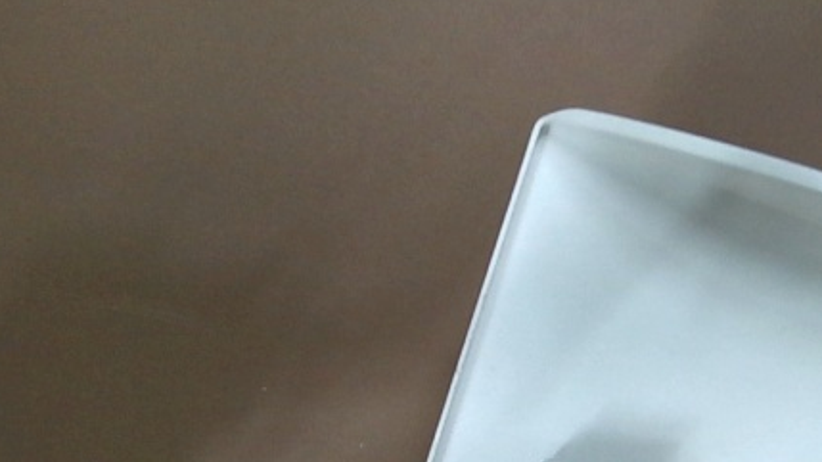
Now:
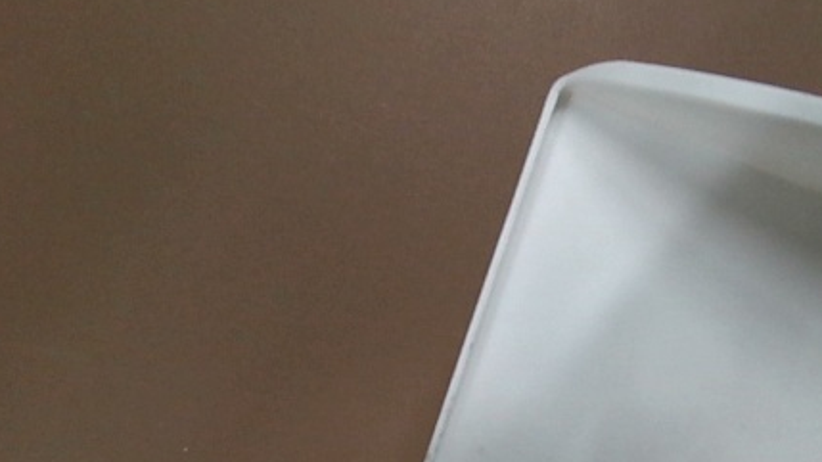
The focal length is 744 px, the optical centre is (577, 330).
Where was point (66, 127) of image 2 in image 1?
[169, 135]
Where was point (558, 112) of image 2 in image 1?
[541, 139]
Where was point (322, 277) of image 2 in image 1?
[369, 250]
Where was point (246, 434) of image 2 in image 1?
[310, 375]
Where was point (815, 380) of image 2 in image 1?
[723, 321]
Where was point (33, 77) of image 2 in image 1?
[145, 96]
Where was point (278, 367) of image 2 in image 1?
[335, 322]
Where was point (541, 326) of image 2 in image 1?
[532, 284]
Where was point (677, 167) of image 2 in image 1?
[622, 176]
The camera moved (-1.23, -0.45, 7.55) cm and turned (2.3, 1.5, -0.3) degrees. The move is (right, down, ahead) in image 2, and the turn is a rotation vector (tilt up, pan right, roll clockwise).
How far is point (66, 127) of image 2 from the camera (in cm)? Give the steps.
Match in image 1: (169, 135)
Lens distortion: small
With the camera's turn undone = (169, 135) rotated by (-2.3, -1.5, 0.3) degrees = (148, 162)
Parallax in x = 148 − 66 = 82 px
Pixels from centre = 148 − 577 = -429 px
Depth = (focal length × move right − pixels from centre × move ahead) / parallax = (744 × (-1.23) − (-429) × 7.55) / 82 = (-915.12 − (-3238.95)) / 82 = 2323.83 / 82 = 28.3 cm
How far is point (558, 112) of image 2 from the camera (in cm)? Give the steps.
Match in image 1: (541, 139)
Lens distortion: small
With the camera's turn undone = (541, 139) rotated by (-2.3, -1.5, 0.3) degrees = (523, 170)
Parallax in y = 170 − 112 = 58 px
Pixels from centre = 170 − 330 = -160 px
Depth = (focal length × move down − pixels from centre × move ahead) / parallax = (744 × (-0.45) − (-160) × 7.55) / 58 = (-334.8 − (-1208)) / 58 = 873.2 / 58 = 15.1 cm
